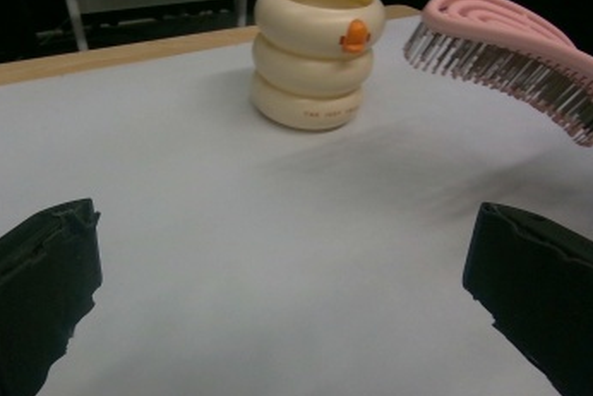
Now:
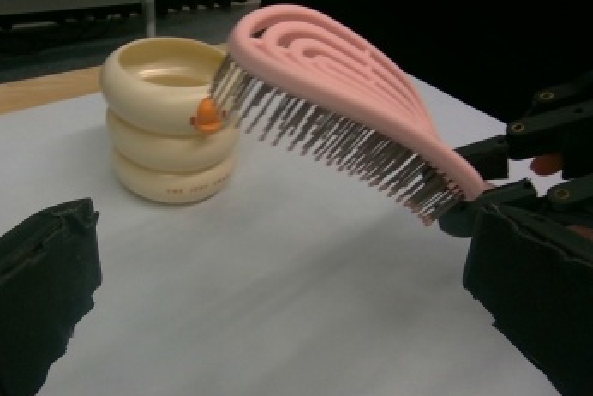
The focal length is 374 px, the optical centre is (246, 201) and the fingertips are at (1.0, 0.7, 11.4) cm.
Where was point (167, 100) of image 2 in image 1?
[319, 20]
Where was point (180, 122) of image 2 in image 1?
[330, 41]
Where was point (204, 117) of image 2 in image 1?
[353, 37]
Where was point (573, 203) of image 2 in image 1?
out of view
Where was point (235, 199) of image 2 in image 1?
[365, 129]
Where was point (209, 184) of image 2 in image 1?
[342, 111]
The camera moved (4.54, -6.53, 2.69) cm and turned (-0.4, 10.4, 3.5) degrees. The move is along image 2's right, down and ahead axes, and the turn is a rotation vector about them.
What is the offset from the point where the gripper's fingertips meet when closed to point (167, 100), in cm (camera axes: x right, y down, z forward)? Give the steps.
Match in image 1: (319, 20)
Lens distortion: small
With the camera's turn undone = (319, 20) rotated by (0.4, -10.4, -3.5) degrees = (239, 18)
Parallax in y = 18 − 100 = -82 px
Pixels from centre = 18 − 201 = -183 px
Depth = (focal length × move down − pixels from centre × move ahead) ÷ parallax = (374 × (-6.53) − (-183) × 2.69) ÷ (-82) = (-2442.22 − (-492.27)) ÷ (-82) = -1949.95 ÷ (-82) = 23.8 cm
Right of the camera = (x − centre x) × depth ÷ focal length = (167 − 246) × 23.8 ÷ 374 = -5.0 cm
Down from the camera = (y − centre y) × depth ÷ focal length = (100 − 201) × 23.8 ÷ 374 = -6.4 cm
Offset = (right, down, depth) − fingertips = (-5.0, -6.4, 23.8) − (1.0, 0.7, 11.4) = (-6.0, -7.1, 12.4) cm
If I closed now, would that point be between the fingertips? no
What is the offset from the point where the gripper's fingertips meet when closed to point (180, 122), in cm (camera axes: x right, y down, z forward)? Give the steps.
Match in image 1: (330, 41)
Lens distortion: small
With the camera's turn undone = (330, 41) rotated by (0.4, -10.4, -3.5) degrees = (251, 39)
Parallax in y = 39 − 122 = -83 px
Pixels from centre = 39 − 201 = -162 px
Depth = (focal length × move down − pixels from centre × move ahead) ÷ parallax = (374 × (-6.53) − (-162) × 2.69) ÷ (-83) = (-2442.22 − (-435.78)) ÷ (-83) = -2006.44 ÷ (-83) = 24.2 cm
Right of the camera = (x − centre x) × depth ÷ focal length = (180 − 246) × 24.2 ÷ 374 = -4.3 cm
Down from the camera = (y − centre y) × depth ÷ focal length = (122 − 201) × 24.2 ÷ 374 = -5.1 cm
Offset = (right, down, depth) − fingertips = (-4.3, -5.1, 24.2) − (1.0, 0.7, 11.4) = (-5.3, -5.8, 12.8) cm
If I closed now, would that point be between the fingertips? no
